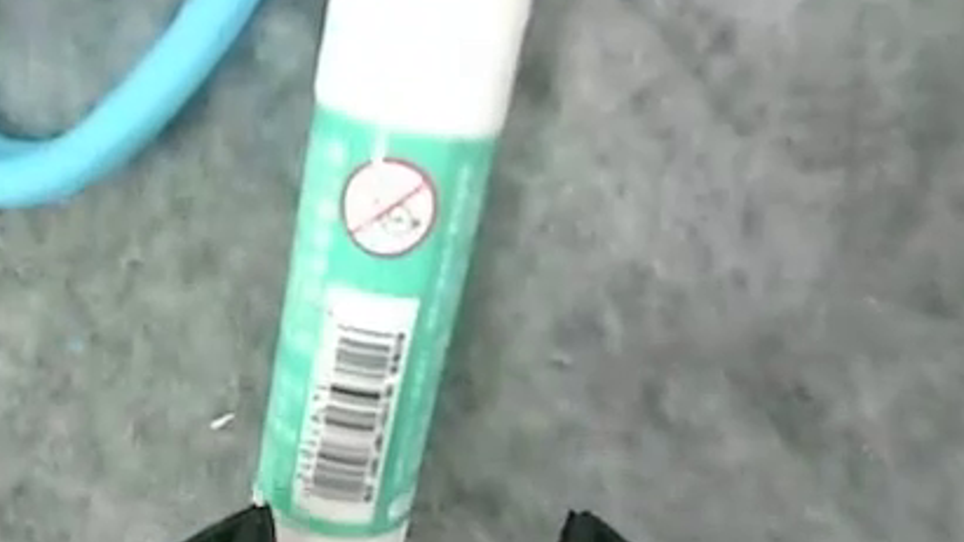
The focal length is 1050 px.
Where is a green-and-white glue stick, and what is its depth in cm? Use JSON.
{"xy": [395, 214], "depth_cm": 11.0}
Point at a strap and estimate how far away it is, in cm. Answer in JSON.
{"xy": [43, 172], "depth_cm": 12.1}
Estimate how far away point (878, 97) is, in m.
0.123
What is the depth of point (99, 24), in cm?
12.1
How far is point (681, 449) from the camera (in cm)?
14.0
